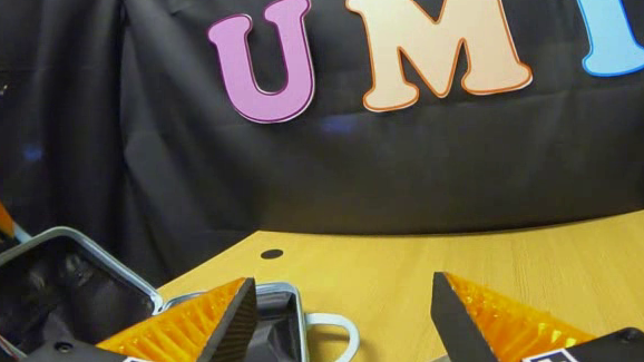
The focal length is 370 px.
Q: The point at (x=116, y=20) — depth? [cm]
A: 92.6 cm
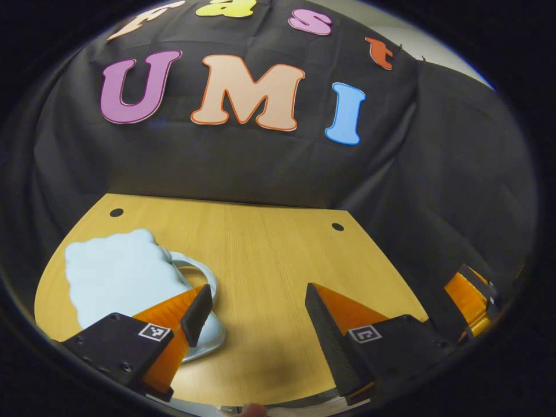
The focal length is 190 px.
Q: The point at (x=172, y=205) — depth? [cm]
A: 61.7 cm
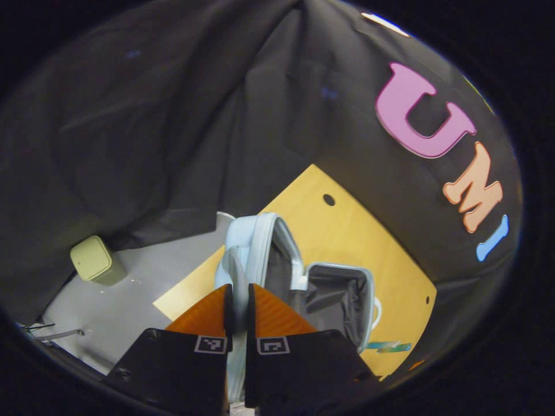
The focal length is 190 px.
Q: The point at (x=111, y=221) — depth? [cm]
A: 49.5 cm
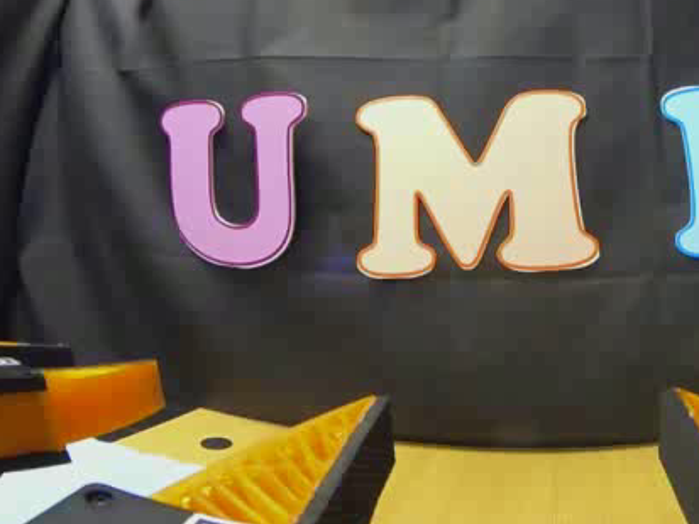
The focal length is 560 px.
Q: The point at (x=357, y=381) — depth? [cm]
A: 87.5 cm
